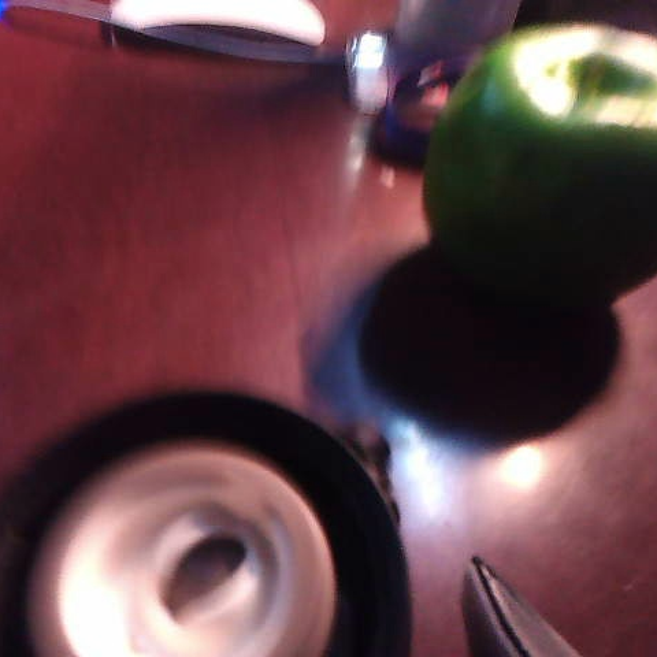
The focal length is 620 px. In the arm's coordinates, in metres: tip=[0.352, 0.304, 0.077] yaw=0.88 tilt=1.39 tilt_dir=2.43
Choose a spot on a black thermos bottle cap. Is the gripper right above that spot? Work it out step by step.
Black thermos bottle cap: pixel (182, 549)
Where the gripper would land: (226, 568)
Error right in the image ≈ -0.006 m
Error up in the image ≈ 0.000 m
Image right, in the arm's axes = (cos(yaw), sin(yaw)) = (cos(0.88), sin(0.88)) = (0.637, 0.771)
Image up, in the arm's axes = (-sin(yaw), cos(yaw)) = (-0.771, 0.637)
Move = error right × image right + error up × image up = -0.006 × (0.637, 0.771) + 0.000 × (-0.771, 0.637) = (-0.004, -0.005) m
Goal = tip + move = (0.352, 0.304) + (-0.004, -0.005) = (0.348, 0.299) m
Distance to move = √((-0.004)² + (-0.005)²) = 0.006 m
Lined up (within 0.02 m)? 0.006 < 0.02, so yes
